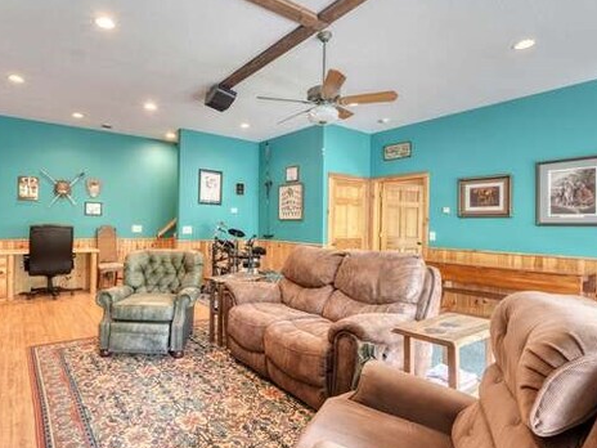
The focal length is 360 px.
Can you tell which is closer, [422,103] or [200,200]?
[422,103]

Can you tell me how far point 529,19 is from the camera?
3044mm

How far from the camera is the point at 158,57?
3379 mm

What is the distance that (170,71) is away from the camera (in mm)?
3716

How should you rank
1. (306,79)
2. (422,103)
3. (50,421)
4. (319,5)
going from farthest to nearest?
(422,103)
(306,79)
(319,5)
(50,421)

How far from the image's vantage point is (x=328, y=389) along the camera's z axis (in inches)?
87.9

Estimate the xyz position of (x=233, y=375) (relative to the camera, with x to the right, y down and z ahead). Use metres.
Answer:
(-0.52, 1.19, 2.81)

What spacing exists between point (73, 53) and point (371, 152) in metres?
4.68

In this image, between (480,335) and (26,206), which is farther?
(26,206)

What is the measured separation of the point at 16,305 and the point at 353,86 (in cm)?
525

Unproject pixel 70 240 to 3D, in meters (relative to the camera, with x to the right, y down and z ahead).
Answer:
(-3.38, 0.24, 4.99)

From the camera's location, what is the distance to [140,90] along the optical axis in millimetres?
4235

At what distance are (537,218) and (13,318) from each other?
253 inches

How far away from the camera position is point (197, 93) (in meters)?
4.37

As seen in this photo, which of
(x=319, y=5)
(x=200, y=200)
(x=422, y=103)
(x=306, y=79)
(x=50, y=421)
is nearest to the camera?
(x=50, y=421)

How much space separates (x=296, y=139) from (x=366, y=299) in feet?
13.5

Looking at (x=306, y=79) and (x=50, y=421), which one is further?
(x=306, y=79)

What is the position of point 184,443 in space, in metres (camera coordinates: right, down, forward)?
(-0.63, 1.21, 1.93)

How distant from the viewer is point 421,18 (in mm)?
2934

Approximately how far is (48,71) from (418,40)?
372 centimetres

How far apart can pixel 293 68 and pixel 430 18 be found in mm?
1334

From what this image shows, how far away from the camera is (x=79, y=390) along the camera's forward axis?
241 cm

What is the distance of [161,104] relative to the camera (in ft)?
15.6
